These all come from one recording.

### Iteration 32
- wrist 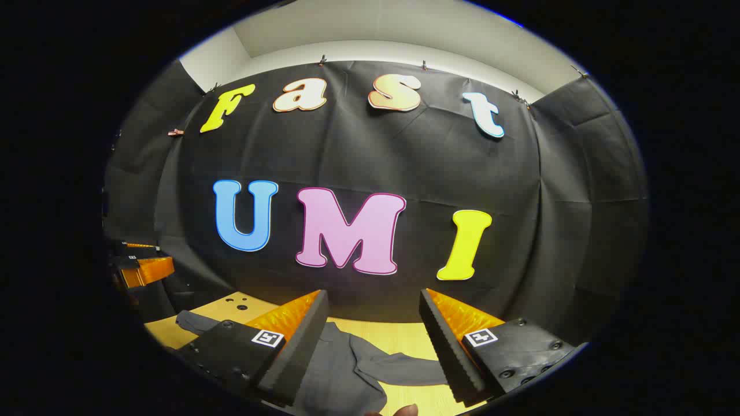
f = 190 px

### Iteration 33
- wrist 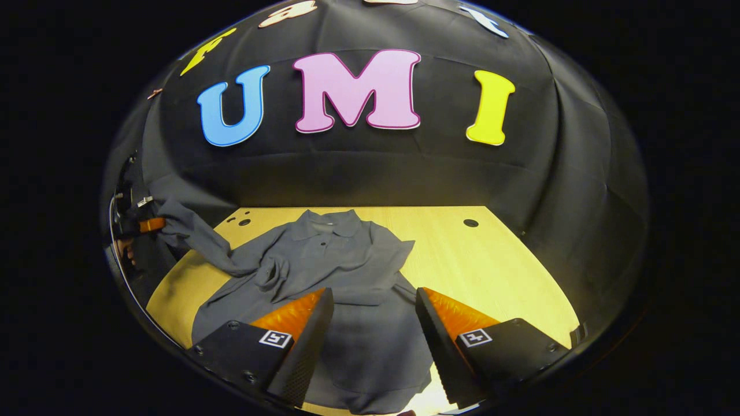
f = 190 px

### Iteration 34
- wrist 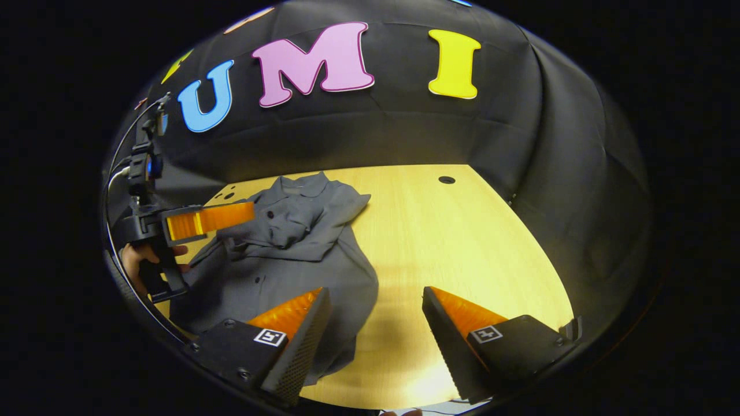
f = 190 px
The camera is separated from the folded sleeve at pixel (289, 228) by 381 mm.
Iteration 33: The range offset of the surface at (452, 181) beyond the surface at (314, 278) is 240 mm.
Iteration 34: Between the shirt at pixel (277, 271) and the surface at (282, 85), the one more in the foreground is the shirt at pixel (277, 271).
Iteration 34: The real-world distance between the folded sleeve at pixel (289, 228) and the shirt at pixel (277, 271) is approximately 118 mm.
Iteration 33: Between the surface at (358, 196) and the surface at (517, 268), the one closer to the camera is the surface at (517, 268).
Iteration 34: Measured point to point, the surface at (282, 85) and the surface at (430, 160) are 574 mm apart.
